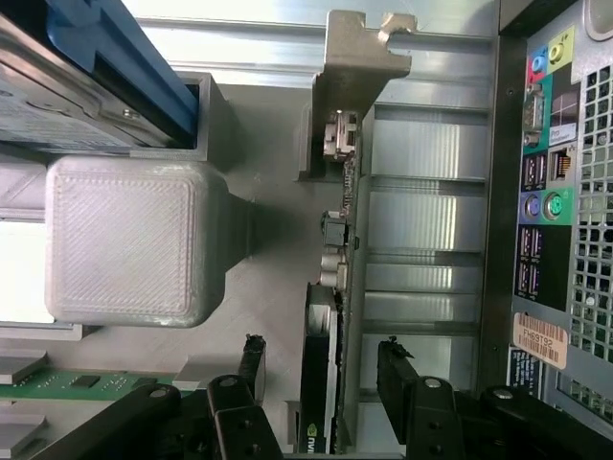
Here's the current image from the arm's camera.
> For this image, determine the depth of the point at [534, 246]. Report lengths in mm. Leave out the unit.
180
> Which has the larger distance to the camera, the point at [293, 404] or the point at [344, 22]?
point at [293, 404]
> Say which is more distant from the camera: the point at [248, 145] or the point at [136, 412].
point at [248, 145]
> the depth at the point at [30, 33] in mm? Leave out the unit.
68
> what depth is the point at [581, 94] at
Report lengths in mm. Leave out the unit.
155
